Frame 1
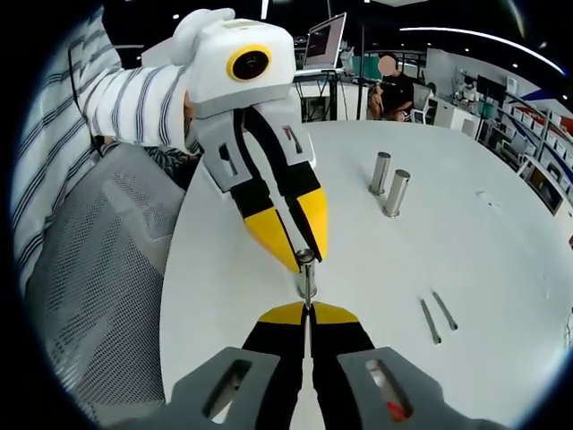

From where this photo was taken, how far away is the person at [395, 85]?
~147.3 cm.
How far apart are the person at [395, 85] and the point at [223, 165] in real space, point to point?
~223.5 cm.
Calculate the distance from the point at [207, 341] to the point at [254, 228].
~12.6 cm.
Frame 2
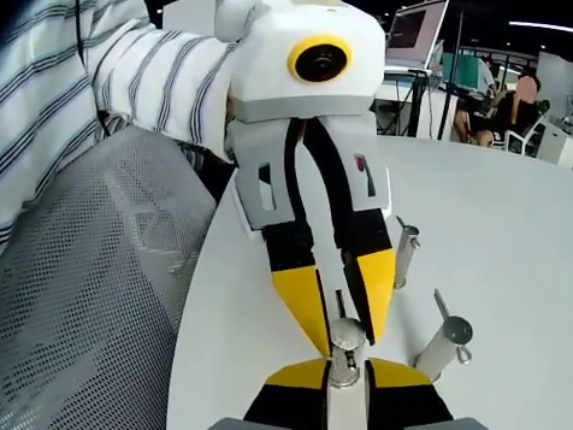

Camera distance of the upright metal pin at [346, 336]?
~11.3 cm.
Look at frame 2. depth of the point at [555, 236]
~23.4 cm.
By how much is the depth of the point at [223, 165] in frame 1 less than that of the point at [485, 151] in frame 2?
40.9 cm.
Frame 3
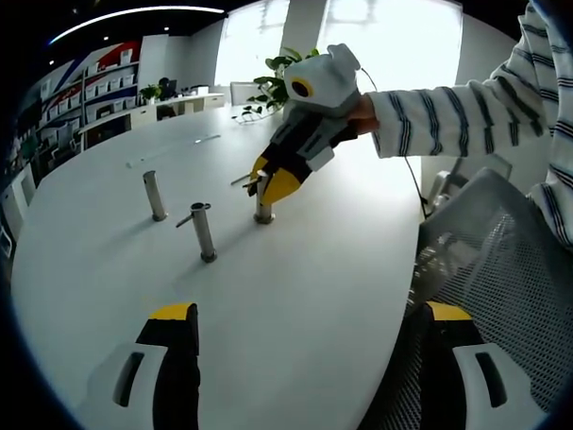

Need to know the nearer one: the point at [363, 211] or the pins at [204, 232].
The pins at [204, 232].
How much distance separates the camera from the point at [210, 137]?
~54.2 cm.
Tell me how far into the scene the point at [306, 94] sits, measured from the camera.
~18.6 cm.
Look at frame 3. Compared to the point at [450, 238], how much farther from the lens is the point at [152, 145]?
~26.1 cm.
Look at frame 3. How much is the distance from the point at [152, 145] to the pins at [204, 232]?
~50.8 cm.
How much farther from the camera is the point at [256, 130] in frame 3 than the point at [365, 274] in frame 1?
46.2 cm.
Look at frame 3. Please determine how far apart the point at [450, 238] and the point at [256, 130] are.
~63.8 cm.
